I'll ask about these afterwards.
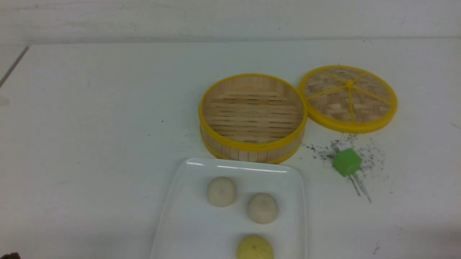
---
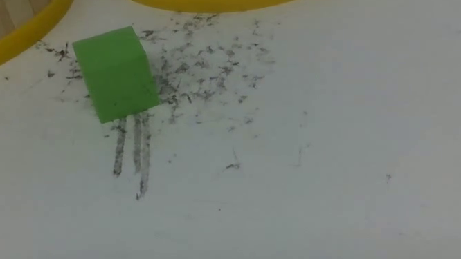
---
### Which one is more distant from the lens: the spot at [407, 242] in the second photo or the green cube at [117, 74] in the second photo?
The green cube at [117, 74] in the second photo.

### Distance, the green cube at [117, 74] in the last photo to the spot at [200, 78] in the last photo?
2.2 inches.

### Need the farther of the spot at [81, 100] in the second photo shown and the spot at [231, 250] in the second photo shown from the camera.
The spot at [81, 100] in the second photo shown.

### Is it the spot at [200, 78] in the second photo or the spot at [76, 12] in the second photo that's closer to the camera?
The spot at [200, 78] in the second photo.

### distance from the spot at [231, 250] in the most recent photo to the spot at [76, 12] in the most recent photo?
9.9 inches.

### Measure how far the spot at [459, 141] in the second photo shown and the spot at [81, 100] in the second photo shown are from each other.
8.2 inches.

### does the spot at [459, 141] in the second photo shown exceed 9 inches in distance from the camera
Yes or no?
Yes.

